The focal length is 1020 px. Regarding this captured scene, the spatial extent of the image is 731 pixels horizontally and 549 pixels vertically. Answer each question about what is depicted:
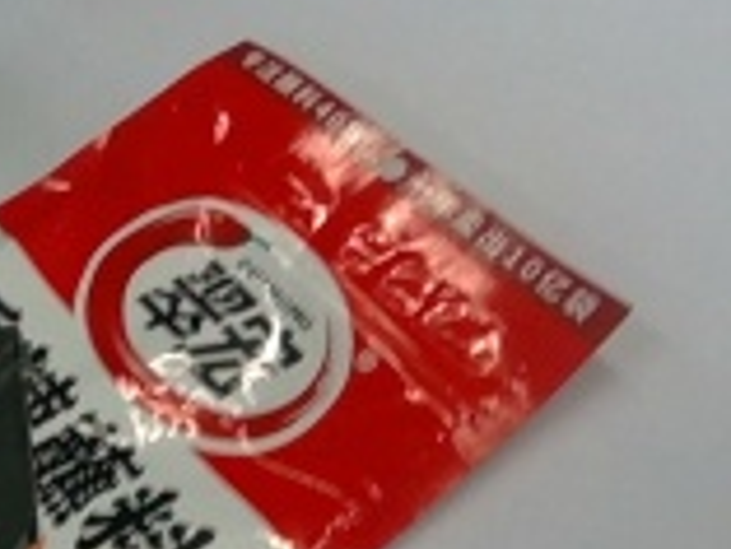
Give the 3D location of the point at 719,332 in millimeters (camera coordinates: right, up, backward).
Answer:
(92, -16, -269)

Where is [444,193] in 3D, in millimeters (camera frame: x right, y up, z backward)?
(21, 22, -282)

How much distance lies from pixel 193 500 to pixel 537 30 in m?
0.200

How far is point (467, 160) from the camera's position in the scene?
12.20 inches

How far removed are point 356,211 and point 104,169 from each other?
8.0cm

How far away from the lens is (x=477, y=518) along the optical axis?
0.782 ft

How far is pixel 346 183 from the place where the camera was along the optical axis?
289 mm

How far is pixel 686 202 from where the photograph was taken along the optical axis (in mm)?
298

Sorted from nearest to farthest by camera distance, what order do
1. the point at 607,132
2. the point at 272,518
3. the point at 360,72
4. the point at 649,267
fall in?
the point at 272,518 < the point at 649,267 < the point at 607,132 < the point at 360,72

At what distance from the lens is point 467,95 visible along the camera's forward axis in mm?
328

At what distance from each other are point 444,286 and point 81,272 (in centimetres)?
10.1

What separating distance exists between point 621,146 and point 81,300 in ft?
0.542

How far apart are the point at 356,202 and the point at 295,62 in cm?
7.7

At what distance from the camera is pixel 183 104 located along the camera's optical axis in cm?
31.5

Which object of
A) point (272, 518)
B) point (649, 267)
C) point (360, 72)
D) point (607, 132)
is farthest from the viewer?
point (360, 72)

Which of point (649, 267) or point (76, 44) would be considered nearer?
point (649, 267)

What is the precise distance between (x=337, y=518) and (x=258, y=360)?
1.94 inches

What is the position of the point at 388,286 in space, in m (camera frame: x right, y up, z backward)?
(0.006, -0.003, -0.269)

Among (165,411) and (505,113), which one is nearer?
(165,411)

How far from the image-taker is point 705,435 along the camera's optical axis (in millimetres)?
251

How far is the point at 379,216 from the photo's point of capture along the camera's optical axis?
0.282 metres

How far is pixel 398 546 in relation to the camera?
0.769ft
